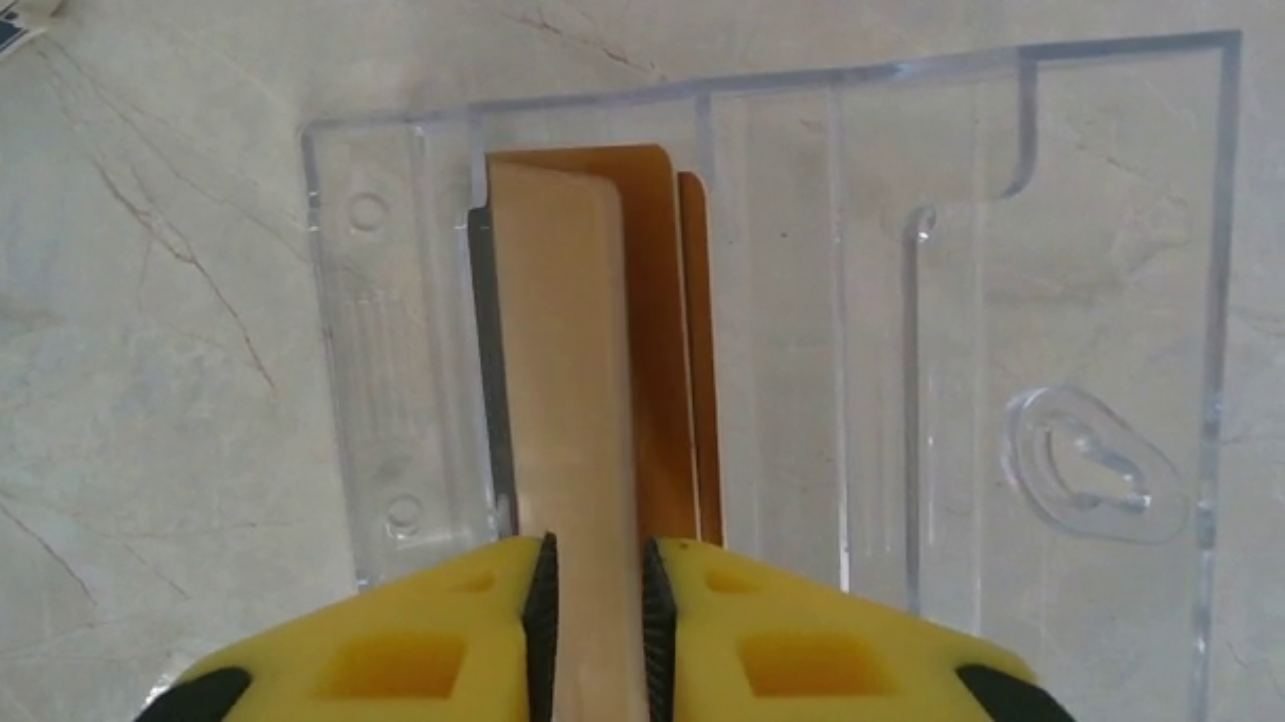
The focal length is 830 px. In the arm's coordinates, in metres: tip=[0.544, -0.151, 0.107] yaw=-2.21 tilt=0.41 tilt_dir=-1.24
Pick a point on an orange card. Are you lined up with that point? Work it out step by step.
Orange card: pixel (670, 331)
Going straight down, the gripper lands at: (595, 568)
Error right in the picture ≈ 0.008 m
Error up in the picture ≈ 0.027 m
Picture right, in the arm's axes = (cos(yaw), sin(yaw)) = (cos(-2.21), sin(-2.21)) = (-0.597, -0.803)
Picture up, in the arm's axes = (-sin(yaw), cos(yaw)) = (0.803, -0.597)
Move = error right · picture right + error up · picture up = 0.008 · (-0.597, -0.803) + 0.027 · (0.803, -0.597) = (0.017, -0.023) m
New position = tip + move = (0.544, -0.151) + (0.017, -0.023) = (0.561, -0.174) m
Distance to move = √(0.017² + (-0.023)²) = 0.029 m
Lined up (within 0.02 m)? 0.029 ≥ 0.02, so no
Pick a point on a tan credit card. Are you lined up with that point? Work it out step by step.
Tan credit card: pixel (562, 371)
Going straight down, the gripper lands at: (595, 568)
Error right in the picture ≈ -0.002 m
Error up in the picture ≈ 0.021 m
Picture right, in the arm's axes = (cos(yaw), sin(yaw)) = (cos(-2.21), sin(-2.21)) = (-0.597, -0.803)
Picture up, in the arm's axes = (-sin(yaw), cos(yaw)) = (0.803, -0.597)
Move = error right · picture right + error up · picture up = -0.002 · (-0.597, -0.803) + 0.021 · (0.803, -0.597) = (0.018, -0.011) m
New position = tip + move = (0.544, -0.151) + (0.018, -0.011) = (0.562, -0.162) m
Distance to move = √(0.018² + (-0.011)²) = 0.021 m
Lined up (within 0.02 m)? 0.021 ≥ 0.02, so no
